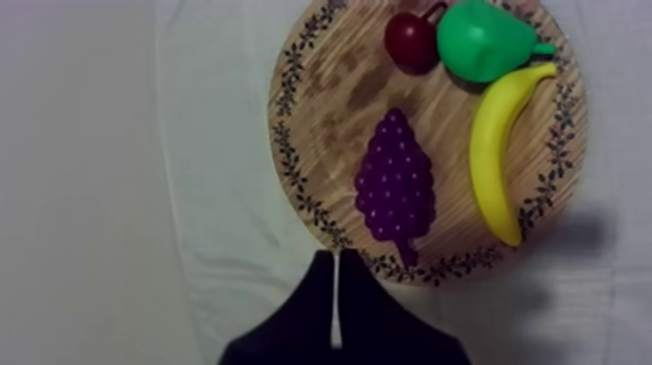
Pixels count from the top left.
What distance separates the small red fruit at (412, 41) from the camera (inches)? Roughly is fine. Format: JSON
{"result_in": 12}

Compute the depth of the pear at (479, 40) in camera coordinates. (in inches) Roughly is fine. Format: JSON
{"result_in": 10}

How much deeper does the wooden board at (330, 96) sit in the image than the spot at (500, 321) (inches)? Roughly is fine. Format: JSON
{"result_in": 2}

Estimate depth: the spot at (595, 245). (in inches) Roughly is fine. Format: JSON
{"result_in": 11}

